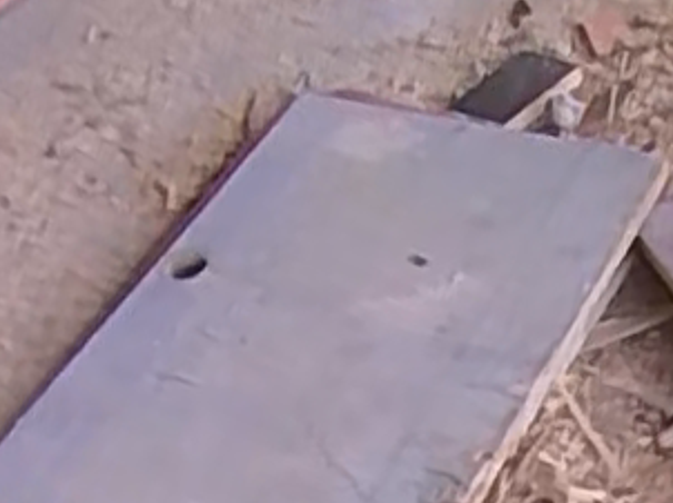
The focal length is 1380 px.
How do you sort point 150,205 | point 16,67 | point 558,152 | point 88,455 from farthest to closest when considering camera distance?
point 16,67
point 150,205
point 558,152
point 88,455

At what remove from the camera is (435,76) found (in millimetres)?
940

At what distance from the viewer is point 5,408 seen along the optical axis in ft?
2.502

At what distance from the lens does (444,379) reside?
0.656 metres

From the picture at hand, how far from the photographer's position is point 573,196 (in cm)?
73.4

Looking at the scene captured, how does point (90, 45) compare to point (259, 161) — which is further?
point (90, 45)

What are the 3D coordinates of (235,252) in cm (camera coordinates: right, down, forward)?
(-5.4, 0.1, 75.9)

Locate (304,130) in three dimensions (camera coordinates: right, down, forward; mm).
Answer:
(-19, -72, 835)

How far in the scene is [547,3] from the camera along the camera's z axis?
0.959 m

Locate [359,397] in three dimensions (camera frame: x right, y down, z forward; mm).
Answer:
(11, 70, 664)

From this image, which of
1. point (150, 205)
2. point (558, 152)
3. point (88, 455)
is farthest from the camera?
point (150, 205)

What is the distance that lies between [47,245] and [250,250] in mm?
159

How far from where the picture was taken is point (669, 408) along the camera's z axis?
0.687 metres

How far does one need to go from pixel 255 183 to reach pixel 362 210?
0.072 meters

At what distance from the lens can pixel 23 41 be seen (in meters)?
0.992

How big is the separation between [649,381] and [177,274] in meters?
0.262

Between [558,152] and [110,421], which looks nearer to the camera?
[110,421]

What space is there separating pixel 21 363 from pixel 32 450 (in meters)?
0.103

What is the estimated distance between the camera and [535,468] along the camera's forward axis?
659 mm

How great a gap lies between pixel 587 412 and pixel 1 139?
0.446 metres

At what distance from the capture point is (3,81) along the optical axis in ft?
3.165

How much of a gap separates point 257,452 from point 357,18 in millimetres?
423

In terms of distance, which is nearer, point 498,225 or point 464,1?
point 498,225
